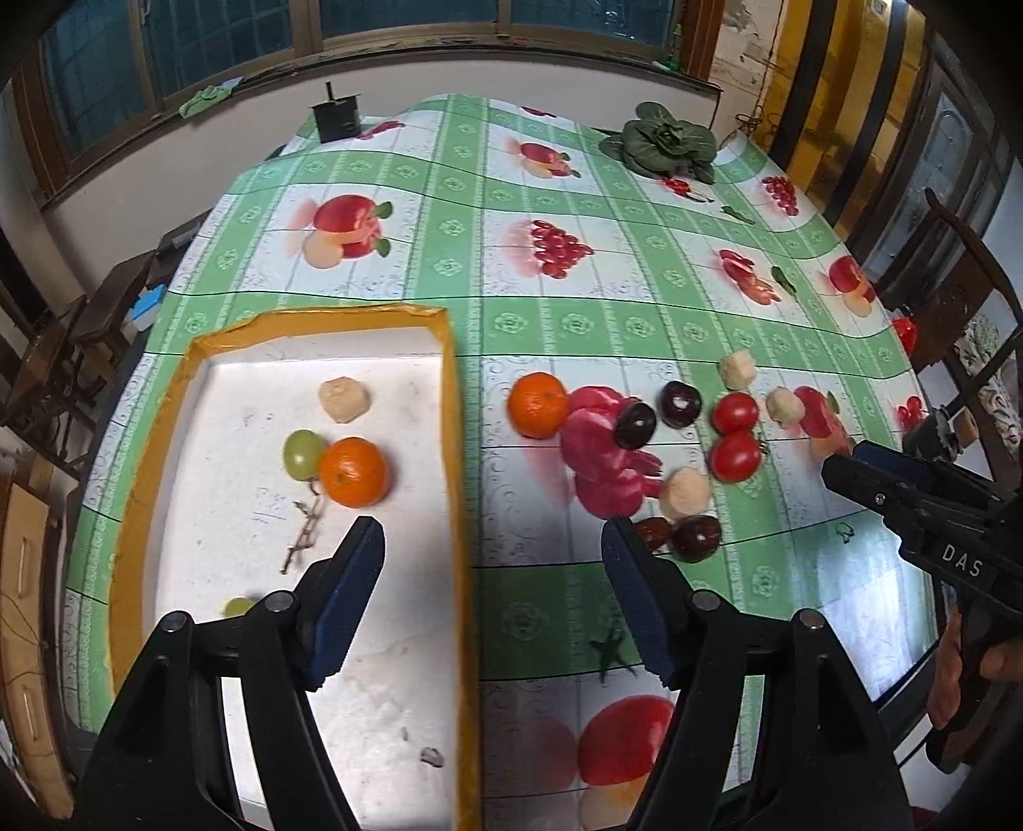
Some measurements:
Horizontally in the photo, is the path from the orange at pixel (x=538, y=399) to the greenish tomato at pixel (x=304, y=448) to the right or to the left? Left
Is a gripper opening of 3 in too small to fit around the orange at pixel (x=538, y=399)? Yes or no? No
